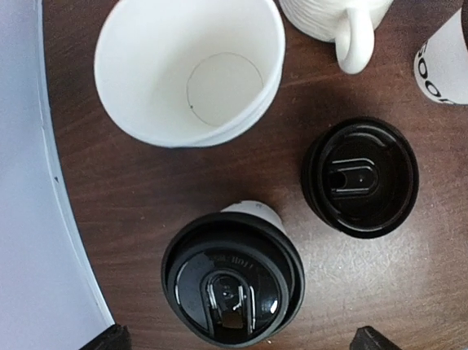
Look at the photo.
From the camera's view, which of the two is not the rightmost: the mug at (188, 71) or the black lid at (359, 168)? The mug
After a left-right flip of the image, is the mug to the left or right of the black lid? Right
